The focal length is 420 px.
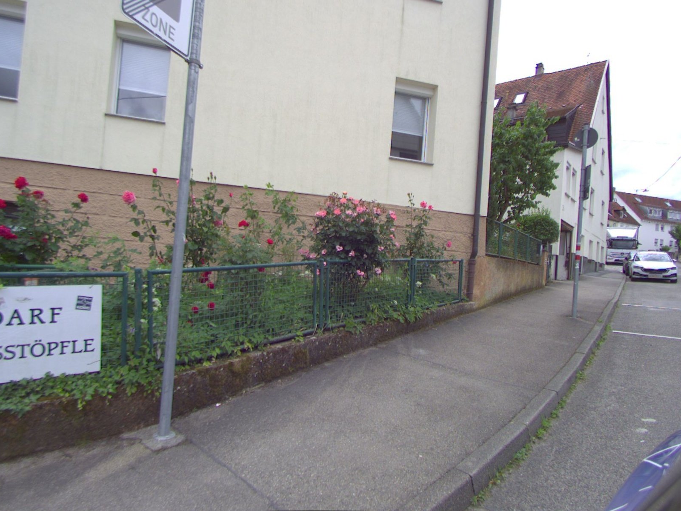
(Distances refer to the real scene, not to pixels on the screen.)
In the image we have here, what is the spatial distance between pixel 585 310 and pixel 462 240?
322 cm

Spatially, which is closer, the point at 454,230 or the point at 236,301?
the point at 236,301

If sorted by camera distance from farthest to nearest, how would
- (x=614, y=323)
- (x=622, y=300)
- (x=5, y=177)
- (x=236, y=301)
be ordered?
(x=622, y=300)
(x=614, y=323)
(x=5, y=177)
(x=236, y=301)

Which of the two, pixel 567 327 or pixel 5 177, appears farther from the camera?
pixel 567 327

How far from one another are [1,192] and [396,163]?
21.1 feet

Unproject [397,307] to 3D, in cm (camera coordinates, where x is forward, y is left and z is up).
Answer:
(593, -79, -69)

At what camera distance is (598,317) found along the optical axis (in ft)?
28.1

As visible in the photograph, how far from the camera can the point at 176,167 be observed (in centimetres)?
678

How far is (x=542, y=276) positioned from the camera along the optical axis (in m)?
13.5

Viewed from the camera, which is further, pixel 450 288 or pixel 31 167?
pixel 450 288

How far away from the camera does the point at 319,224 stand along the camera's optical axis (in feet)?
17.0

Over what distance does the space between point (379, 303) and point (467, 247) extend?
11.2 ft

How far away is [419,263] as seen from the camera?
6321mm

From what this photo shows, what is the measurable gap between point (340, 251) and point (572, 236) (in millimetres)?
20033

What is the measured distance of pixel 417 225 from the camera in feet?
22.5

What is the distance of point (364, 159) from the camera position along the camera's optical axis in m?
7.71

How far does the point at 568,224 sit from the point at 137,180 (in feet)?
62.5

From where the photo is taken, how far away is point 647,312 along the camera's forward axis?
10237 millimetres

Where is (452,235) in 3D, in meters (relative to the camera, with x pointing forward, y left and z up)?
(8.23, -2.14, 0.37)

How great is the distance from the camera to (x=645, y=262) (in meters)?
21.4

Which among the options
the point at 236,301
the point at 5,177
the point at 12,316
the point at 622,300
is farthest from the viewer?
the point at 622,300

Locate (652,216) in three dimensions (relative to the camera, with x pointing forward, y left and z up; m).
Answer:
(81.65, -57.85, 7.09)

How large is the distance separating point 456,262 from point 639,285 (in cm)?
1407
